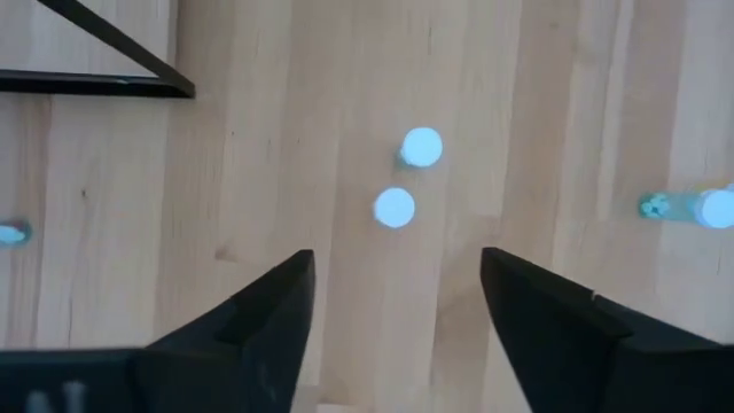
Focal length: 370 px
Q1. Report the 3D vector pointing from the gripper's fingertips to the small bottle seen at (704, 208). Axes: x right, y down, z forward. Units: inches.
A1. (8.9, -0.6, 5.7)

